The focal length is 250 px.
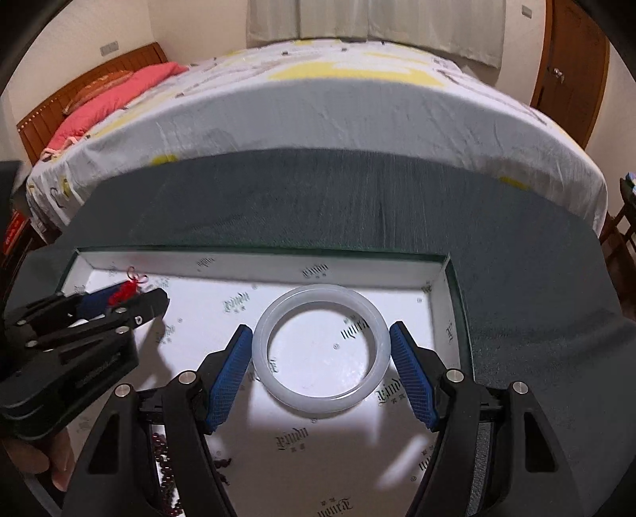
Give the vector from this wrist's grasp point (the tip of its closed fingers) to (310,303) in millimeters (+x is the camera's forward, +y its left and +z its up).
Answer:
(18, 8, 14)

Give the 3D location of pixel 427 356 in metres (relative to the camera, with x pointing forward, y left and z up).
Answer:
(0.087, -0.043, -0.036)

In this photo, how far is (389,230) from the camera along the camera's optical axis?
19.9 cm

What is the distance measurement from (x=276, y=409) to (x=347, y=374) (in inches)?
1.71

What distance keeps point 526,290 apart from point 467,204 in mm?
109

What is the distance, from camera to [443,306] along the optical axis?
12.4 centimetres

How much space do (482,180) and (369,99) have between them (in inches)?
6.82

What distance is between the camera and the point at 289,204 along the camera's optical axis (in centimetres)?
22.6

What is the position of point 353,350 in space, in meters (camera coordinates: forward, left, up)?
(0.130, -0.018, -0.047)

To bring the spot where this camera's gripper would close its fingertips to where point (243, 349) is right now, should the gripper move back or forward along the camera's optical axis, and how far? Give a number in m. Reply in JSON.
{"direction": "back", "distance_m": 0.024}

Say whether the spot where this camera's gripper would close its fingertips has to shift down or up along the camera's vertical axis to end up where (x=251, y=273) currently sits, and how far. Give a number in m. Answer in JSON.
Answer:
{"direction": "up", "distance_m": 0.032}

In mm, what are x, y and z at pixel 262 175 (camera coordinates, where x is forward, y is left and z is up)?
(257, 67, 103)

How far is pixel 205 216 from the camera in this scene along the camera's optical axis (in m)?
0.227

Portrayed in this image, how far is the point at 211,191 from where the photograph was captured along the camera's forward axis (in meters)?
0.252

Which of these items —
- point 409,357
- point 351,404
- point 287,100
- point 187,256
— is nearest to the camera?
point 409,357

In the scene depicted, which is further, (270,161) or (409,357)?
(270,161)

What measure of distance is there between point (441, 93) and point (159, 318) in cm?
36.9

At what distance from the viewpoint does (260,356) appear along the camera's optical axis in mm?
117

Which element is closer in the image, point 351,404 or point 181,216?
point 351,404

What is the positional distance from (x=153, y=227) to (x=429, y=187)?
310 millimetres

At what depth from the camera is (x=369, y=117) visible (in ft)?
0.846

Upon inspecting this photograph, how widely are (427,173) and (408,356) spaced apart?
0.229 metres

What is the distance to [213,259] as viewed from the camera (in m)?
0.145

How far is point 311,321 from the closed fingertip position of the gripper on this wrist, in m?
0.015

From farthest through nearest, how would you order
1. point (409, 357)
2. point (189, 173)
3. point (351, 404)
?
point (189, 173) > point (351, 404) > point (409, 357)

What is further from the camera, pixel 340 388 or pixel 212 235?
pixel 212 235

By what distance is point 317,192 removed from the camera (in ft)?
0.765
